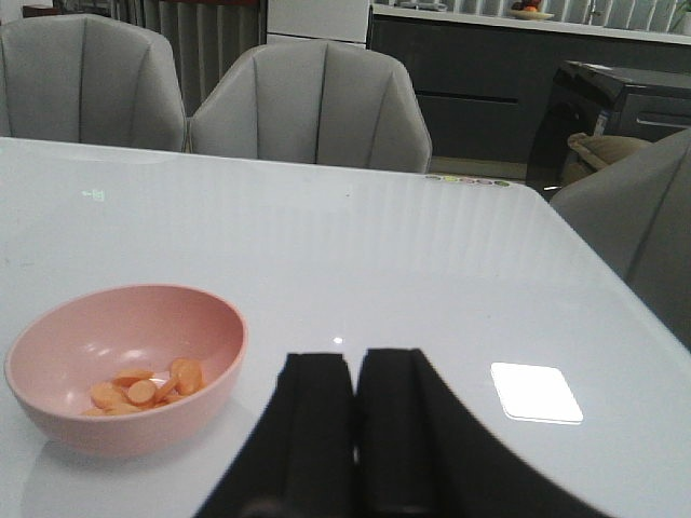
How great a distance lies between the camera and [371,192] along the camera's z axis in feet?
2.534

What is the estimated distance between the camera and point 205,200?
2.265ft

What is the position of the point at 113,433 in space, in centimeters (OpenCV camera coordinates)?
(-11.3, 9.2, 26.5)

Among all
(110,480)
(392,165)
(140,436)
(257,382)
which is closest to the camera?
(140,436)

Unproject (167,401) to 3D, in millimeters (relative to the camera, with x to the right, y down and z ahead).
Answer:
(-109, 97, 335)

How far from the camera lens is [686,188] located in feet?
2.378

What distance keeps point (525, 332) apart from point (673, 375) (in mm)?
117

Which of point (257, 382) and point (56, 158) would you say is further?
point (56, 158)

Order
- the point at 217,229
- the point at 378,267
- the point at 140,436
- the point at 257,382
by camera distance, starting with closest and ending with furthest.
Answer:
1. the point at 140,436
2. the point at 257,382
3. the point at 378,267
4. the point at 217,229

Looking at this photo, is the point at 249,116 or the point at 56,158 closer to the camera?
the point at 56,158

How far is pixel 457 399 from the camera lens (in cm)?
9.3

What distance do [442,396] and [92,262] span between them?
500 millimetres

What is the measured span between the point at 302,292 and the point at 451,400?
1.357 feet

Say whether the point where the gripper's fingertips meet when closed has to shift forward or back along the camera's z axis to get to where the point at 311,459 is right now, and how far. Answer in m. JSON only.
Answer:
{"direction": "back", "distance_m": 0.040}

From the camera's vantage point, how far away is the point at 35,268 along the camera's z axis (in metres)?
0.500

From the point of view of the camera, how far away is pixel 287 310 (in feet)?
1.548

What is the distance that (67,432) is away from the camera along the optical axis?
26.8cm

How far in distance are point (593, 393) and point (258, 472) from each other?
0.395m

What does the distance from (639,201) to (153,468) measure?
2.363ft

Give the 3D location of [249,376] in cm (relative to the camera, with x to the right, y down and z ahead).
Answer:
(-6.7, 9.4, 38.6)

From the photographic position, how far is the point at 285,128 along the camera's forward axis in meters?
1.123

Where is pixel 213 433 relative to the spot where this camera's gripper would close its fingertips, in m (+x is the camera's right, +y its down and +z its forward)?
(-0.084, 0.085, 0.217)

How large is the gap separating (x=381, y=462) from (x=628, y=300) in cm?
54.8

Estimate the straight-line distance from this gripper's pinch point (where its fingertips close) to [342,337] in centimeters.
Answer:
32.8

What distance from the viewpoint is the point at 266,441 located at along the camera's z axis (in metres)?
0.082

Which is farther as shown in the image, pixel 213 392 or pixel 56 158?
pixel 56 158

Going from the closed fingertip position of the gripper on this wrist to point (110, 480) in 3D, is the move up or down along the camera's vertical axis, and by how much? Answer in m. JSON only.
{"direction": "down", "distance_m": 0.098}
